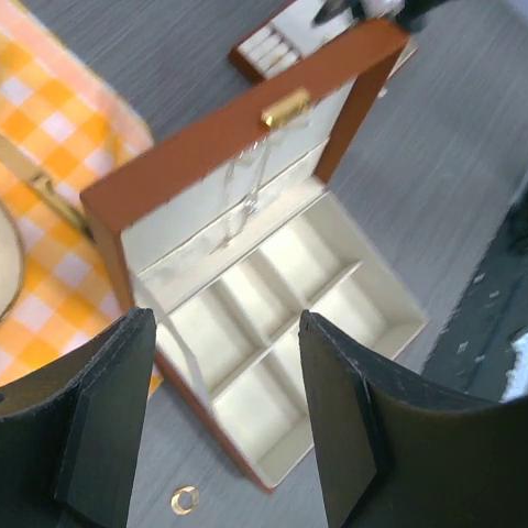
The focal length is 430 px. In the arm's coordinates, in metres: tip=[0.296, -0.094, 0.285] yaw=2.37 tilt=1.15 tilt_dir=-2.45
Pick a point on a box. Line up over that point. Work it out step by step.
Box: pixel (223, 235)
Where the gripper would land: (156, 358)
Gap right in the picture ≈ 0.045 m
Gap up in the picture ≈ 0.100 m
Picture right, in the arm's axes = (cos(yaw), sin(yaw)) = (cos(2.37), sin(2.37)) = (-0.717, 0.697)
Picture up, in the arm's axes = (-sin(yaw), cos(yaw)) = (-0.697, -0.717)
Move = gap right × picture right + gap up × picture up = 0.045 × (-0.717, 0.697) + 0.100 × (-0.697, -0.717) = (-0.102, -0.040) m
Goal = tip + move = (0.296, -0.094) + (-0.102, -0.040) = (0.194, -0.134) m
Length of the move = √((-0.102)² + (-0.040)²) = 0.110 m
Lined up already (within 0.02 m)? 0.110 ≥ 0.02, so no
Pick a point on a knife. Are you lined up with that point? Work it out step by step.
Knife: pixel (0, 147)
Where the gripper would land: (156, 358)
Gap right in the picture ≈ -0.154 m
Gap up in the picture ≈ 0.190 m
Picture right, in the arm's axes = (cos(yaw), sin(yaw)) = (cos(2.37), sin(2.37)) = (-0.717, 0.697)
Picture up, in the arm's axes = (-sin(yaw), cos(yaw)) = (-0.697, -0.717)
Move = gap right × picture right + gap up × picture up = -0.154 × (-0.717, 0.697) + 0.190 × (-0.697, -0.717) = (-0.022, -0.244) m
Goal = tip + move = (0.296, -0.094) + (-0.022, -0.244) = (0.274, -0.338) m
Length of the move = √((-0.022)² + (-0.244)²) = 0.245 m
Lined up (within 0.02 m)? 0.245 ≥ 0.02, so no
